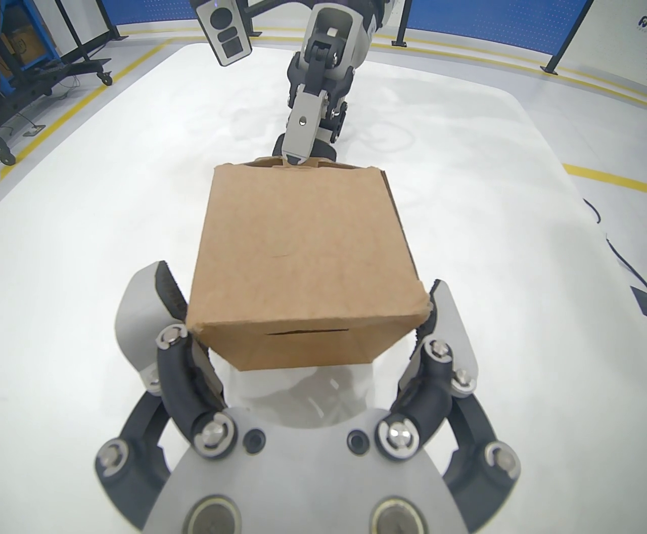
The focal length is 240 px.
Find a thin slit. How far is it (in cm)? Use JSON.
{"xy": [308, 331], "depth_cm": 8.5}
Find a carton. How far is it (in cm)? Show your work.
Location: (303, 253)
Edge pixels: (195, 268), (414, 264)
Size in pixels = √((414 − 195)² + (268 − 264)²) = 219 px
Real size ≈ 8.1 cm
Distance = focal length × real size / size in pixels = 240 × 8.1 / 219 = 8.9 cm
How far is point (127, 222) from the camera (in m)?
0.195
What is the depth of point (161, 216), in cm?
20.0
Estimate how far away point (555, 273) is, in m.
0.193
